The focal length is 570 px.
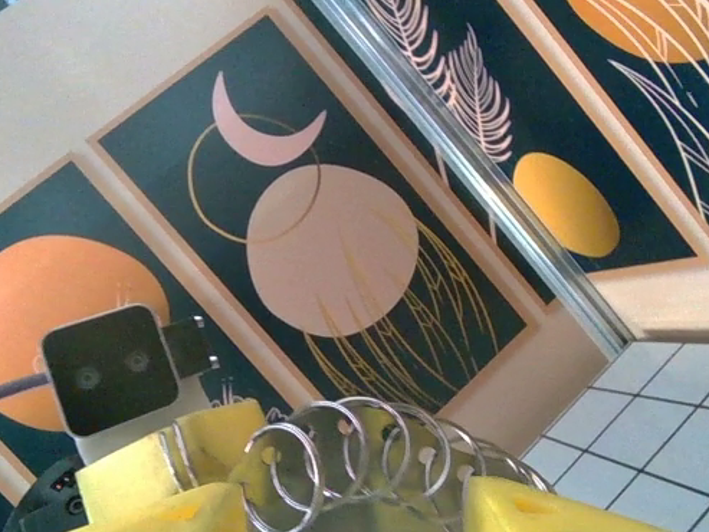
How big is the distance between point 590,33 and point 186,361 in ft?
1.755

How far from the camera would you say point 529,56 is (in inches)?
26.05

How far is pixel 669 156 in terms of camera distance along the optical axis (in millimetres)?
599

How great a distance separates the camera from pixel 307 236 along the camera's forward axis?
2.721 feet

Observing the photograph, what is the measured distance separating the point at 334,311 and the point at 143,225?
0.293 meters

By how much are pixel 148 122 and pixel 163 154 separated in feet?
0.157

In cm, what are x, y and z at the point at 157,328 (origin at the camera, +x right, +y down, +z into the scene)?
(-7.6, 2.4, 21.6)

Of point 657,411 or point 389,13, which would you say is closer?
point 657,411

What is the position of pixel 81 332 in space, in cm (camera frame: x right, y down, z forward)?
(-10.1, 2.5, 20.6)

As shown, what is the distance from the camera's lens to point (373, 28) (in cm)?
85.3

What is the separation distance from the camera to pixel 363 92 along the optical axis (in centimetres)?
86.7

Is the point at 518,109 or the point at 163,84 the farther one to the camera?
the point at 163,84

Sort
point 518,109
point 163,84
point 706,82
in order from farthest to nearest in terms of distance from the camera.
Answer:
point 163,84
point 518,109
point 706,82

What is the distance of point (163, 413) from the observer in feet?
0.682

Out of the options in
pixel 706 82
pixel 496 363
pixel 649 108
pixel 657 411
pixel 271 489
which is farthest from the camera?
pixel 496 363

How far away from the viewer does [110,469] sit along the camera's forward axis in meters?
0.131

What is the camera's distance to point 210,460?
0.123 metres

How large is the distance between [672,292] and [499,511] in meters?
0.771

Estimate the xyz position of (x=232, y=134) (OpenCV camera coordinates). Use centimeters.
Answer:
(-17.5, -18.7, 82.0)

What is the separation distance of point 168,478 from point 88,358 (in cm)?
10.0

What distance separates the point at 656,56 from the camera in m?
0.536

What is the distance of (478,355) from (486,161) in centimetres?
29.2

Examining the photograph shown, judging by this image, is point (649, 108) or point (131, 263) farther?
point (131, 263)
